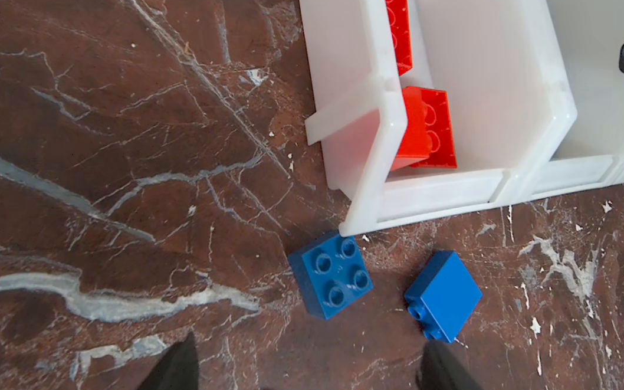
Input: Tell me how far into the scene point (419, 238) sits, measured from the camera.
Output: 26.1 centimeters from the camera.
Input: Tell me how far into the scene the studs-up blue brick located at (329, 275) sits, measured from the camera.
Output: 20.8 centimeters from the camera.
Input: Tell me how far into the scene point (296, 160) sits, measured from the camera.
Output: 22.9 centimeters from the camera.
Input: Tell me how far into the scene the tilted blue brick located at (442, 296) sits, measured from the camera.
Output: 24.3 centimeters from the camera.
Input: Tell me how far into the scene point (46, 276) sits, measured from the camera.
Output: 17.1 centimeters from the camera.
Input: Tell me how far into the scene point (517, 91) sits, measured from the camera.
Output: 22.7 centimeters from the camera.
